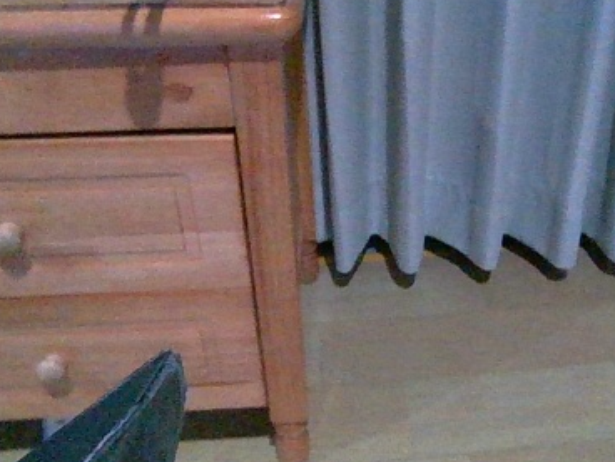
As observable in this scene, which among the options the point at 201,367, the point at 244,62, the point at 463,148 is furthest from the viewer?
the point at 463,148

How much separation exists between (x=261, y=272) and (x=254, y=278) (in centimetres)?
1.3

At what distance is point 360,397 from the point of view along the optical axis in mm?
849

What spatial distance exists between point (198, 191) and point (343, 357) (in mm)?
441

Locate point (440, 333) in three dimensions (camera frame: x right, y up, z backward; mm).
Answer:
(191, -148, -943)

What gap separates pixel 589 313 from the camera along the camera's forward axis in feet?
3.13

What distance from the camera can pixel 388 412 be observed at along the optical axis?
823 mm

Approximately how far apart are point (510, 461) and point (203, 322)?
1.311 ft

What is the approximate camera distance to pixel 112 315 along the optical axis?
0.60 meters

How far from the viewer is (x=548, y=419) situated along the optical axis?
79.2cm

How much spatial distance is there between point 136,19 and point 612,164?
727mm

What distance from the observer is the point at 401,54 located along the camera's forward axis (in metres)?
0.84

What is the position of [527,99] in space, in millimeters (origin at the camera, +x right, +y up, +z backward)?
(303, 182, -888)

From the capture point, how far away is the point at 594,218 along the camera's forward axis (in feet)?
3.31

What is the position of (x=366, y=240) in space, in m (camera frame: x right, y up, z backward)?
(0.095, -0.015, -1.056)

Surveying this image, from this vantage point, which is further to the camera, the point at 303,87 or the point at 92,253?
the point at 303,87

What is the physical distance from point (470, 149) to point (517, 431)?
40.6cm

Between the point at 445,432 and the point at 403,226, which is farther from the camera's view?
the point at 403,226

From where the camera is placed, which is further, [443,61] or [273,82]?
[443,61]

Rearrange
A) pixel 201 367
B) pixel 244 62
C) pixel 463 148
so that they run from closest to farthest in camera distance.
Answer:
pixel 244 62
pixel 201 367
pixel 463 148

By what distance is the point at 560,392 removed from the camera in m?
0.83

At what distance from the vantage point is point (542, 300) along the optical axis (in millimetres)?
990

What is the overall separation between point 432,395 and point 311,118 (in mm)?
399
